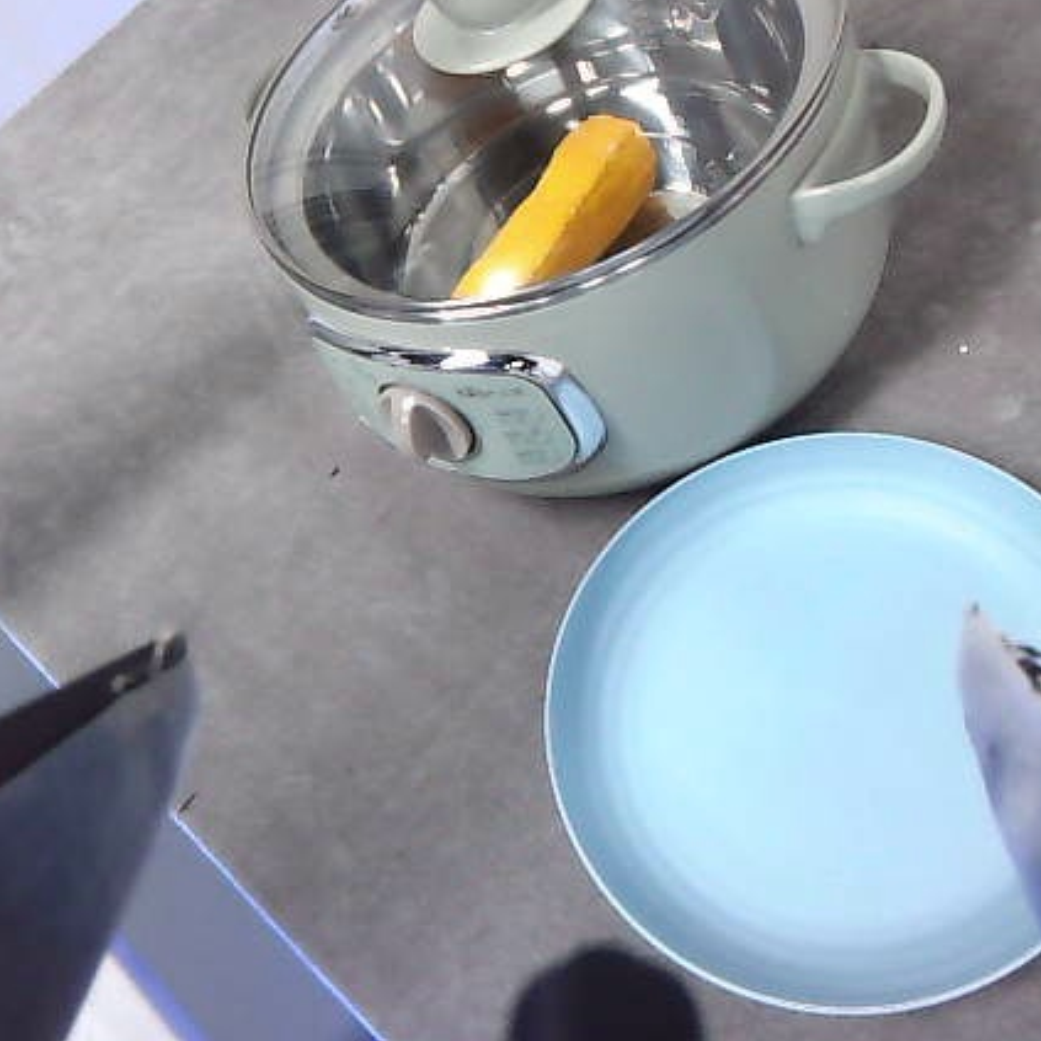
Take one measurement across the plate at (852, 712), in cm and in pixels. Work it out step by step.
True size ≈ 19.9 cm
Edge pixels: (708, 981), (961, 453)
Size in the image = √((961 - 708)² + (981 - 453)²) = 585 px
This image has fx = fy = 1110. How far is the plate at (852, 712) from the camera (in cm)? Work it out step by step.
Depth = focal length · true size / size in the image = 1110 · 19.9 / 585 = 37.8 cm
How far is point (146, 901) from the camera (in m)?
0.477
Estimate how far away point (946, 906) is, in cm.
34.1
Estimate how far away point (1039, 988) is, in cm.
32.7
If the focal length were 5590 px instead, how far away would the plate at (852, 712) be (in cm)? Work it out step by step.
Depth = focal length · true size / size in the image = 5590 · 19.9 / 585 = 190.2 cm
